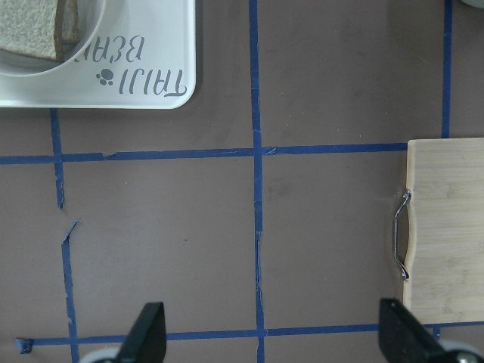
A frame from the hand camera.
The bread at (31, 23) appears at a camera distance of 37.9 centimeters.
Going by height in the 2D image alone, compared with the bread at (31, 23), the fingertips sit lower.
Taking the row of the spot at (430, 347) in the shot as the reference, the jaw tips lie above it.
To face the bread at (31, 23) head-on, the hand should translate 24.4 centimeters left and 21.0 centimeters up.
